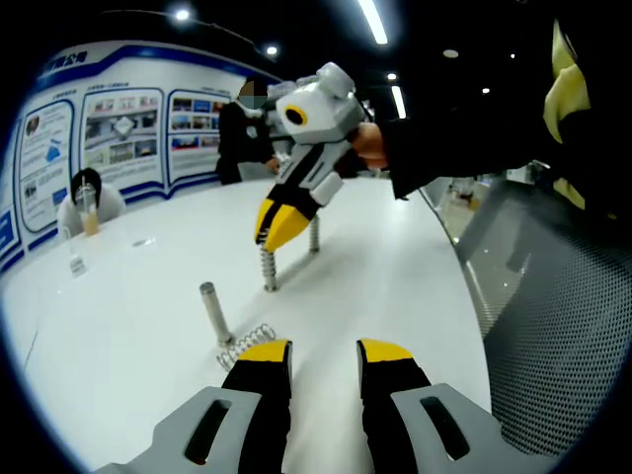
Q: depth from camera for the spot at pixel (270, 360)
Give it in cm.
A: 8.4 cm
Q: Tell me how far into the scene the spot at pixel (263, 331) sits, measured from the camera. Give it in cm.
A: 16.3 cm
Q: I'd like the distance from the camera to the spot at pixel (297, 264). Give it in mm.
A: 284 mm
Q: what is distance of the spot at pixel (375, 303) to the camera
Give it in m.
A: 0.206 m
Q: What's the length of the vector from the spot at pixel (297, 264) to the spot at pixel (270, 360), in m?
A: 0.202 m
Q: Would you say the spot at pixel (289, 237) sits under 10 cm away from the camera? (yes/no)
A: No
